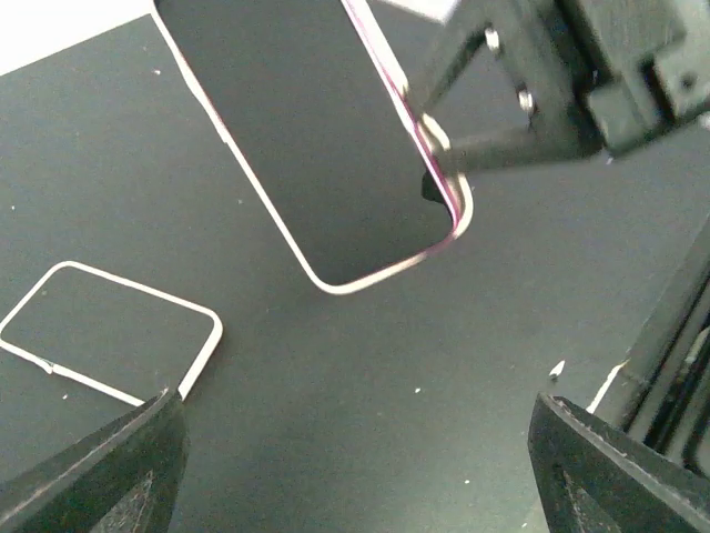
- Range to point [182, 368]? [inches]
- 11.7 inches
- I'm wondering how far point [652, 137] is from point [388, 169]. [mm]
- 82 millimetres
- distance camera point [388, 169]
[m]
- 0.163 metres
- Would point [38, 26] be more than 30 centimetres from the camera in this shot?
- yes
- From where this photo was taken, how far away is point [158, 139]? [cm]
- 43.8 centimetres
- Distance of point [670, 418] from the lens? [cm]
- 27.6 centimetres
